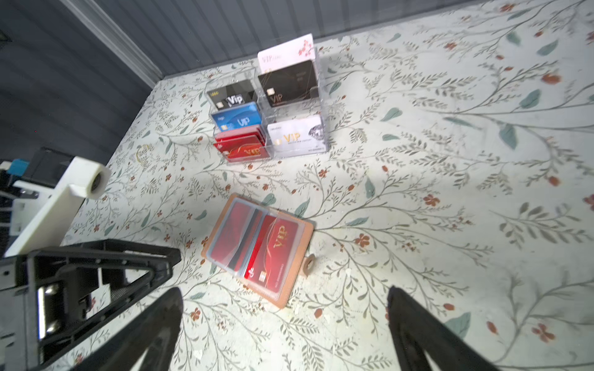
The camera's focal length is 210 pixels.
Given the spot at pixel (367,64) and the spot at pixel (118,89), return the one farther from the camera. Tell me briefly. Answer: The farther one is the spot at pixel (118,89).
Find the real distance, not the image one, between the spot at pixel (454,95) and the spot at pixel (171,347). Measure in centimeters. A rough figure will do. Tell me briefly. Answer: Looks like 39 cm.
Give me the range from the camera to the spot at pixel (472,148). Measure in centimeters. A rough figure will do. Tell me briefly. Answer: 25 cm from the camera.
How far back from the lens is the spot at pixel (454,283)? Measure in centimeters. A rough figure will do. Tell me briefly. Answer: Roughly 21 cm.
